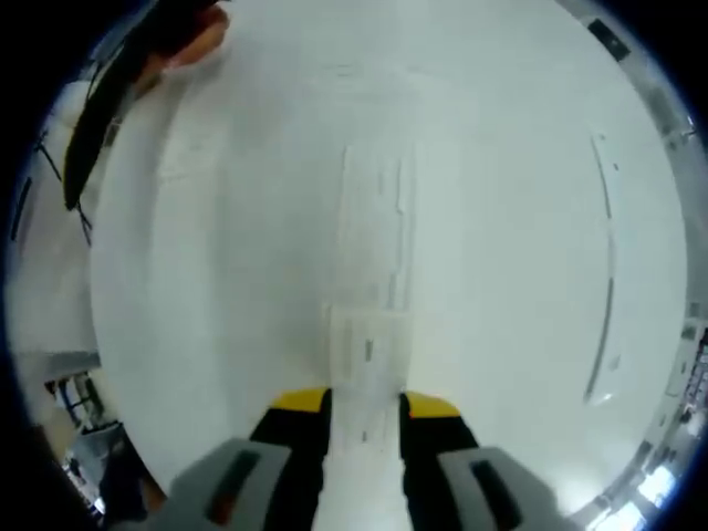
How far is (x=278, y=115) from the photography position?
4.45 inches

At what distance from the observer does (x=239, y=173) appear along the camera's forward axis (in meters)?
0.12

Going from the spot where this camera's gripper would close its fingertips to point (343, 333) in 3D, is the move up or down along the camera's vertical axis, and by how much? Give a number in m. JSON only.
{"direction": "up", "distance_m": 0.029}

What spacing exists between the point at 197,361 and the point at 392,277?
0.14m

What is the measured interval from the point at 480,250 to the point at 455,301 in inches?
1.28

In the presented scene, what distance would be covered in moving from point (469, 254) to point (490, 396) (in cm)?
9.5

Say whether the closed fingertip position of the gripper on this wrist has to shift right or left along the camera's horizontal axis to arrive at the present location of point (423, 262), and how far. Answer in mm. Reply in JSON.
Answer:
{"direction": "right", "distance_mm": 20}

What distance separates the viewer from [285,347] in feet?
0.41

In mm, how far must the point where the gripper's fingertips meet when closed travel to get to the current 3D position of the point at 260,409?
86

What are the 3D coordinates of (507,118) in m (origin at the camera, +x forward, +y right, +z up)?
(0.110, 0.101, 0.117)

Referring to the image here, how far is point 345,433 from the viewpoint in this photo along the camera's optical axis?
0.12m

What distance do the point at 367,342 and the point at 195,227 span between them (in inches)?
5.18

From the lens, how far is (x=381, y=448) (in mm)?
125

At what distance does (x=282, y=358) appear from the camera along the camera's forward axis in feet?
0.41

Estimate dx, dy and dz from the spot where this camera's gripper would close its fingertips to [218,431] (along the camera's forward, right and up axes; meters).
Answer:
(0.005, -0.129, -0.064)

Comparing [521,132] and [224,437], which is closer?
[521,132]

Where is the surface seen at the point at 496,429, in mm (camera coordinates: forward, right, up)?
(129, 99, -109)

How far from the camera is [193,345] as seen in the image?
126 mm

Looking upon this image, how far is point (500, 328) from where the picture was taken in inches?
4.80

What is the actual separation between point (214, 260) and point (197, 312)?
38 millimetres

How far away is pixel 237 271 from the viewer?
0.399 feet

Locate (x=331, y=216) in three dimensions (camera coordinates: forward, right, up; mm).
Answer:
(119, -17, 36)

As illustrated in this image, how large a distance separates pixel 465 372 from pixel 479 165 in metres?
0.12
